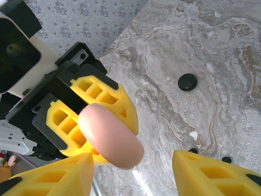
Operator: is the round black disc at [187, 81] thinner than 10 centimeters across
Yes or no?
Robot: Yes.
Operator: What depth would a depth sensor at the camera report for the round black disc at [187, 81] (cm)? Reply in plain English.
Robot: Roughly 40.7 centimeters.
